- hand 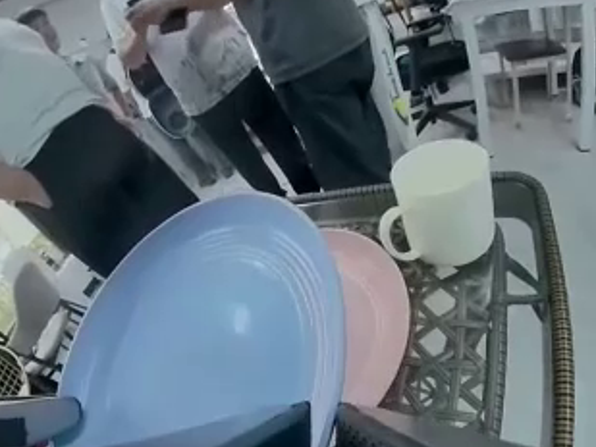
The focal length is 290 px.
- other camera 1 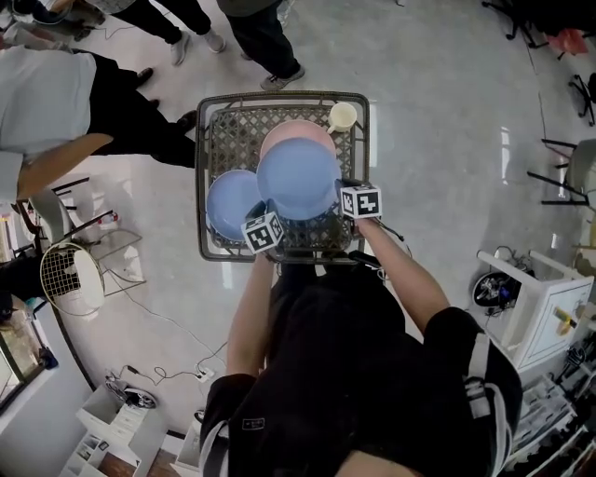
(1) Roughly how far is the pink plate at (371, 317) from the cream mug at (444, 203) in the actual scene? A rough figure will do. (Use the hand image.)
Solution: About 113 mm
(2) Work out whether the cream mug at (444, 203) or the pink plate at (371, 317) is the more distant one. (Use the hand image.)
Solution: The pink plate
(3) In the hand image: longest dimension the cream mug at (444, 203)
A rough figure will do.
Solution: About 115 mm
